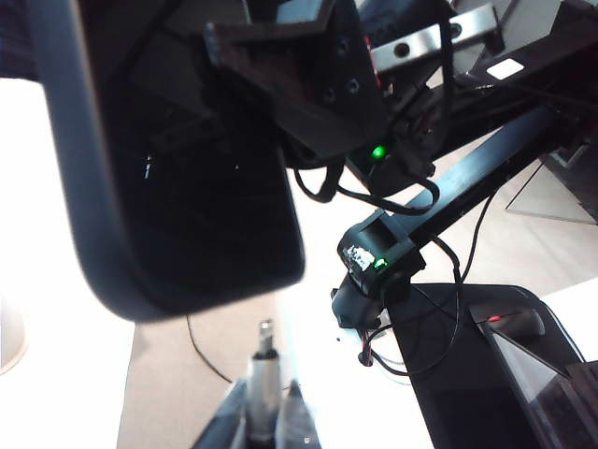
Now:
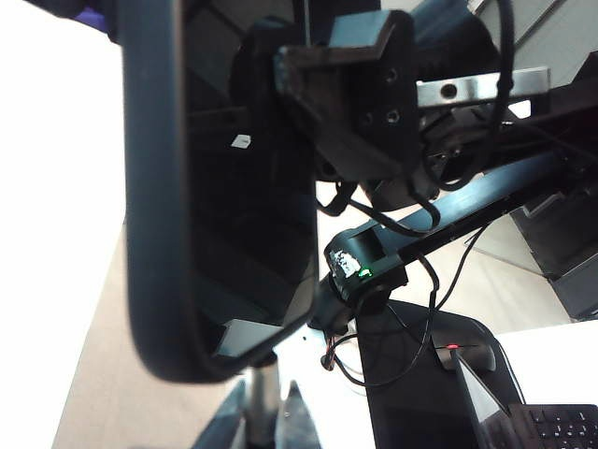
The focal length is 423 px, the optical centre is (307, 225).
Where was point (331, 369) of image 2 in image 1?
[370, 364]
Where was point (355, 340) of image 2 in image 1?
[390, 330]
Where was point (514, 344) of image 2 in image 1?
[563, 303]
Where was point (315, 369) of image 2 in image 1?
[354, 367]
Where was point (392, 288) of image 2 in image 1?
[412, 273]
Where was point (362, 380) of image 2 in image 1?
[403, 369]
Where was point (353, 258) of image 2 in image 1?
[366, 251]
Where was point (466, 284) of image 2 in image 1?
[516, 250]
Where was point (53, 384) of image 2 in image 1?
[101, 428]
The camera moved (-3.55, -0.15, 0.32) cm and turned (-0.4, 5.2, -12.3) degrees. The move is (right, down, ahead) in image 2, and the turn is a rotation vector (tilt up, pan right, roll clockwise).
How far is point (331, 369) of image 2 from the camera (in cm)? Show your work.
Same point in image 1: (370, 364)
Lens distortion: small
Without the rotation = (370, 364) rotated by (0.4, -5.2, 12.3) degrees = (301, 366)
Shift in x = 301 - 331 = -30 px
Pixels from centre = 301 - 307 = -6 px
Depth = (focal length * move right - pixels from centre * move ahead) / shift = (423 * (-3.55) - (-6) * 0.32) / (-30) = (-1501.65 - (-1.92)) / (-30) = -1499.73 / (-30) = 50.0 cm
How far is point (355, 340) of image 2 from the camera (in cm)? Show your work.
Same point in image 1: (390, 330)
Lens distortion: small
Without the rotation = (390, 330) rotated by (0.4, -5.2, 12.3) degrees = (327, 337)
Shift in x = 327 - 355 = -28 px
Pixels from centre = 327 - 307 = 20 px
Depth = (focal length * move right - pixels from centre * move ahead) / shift = (423 * (-3.55) - 20 * 0.32) / (-28) = (-1501.65 - 6.4) / (-28) = -1508.05 / (-28) = 53.9 cm
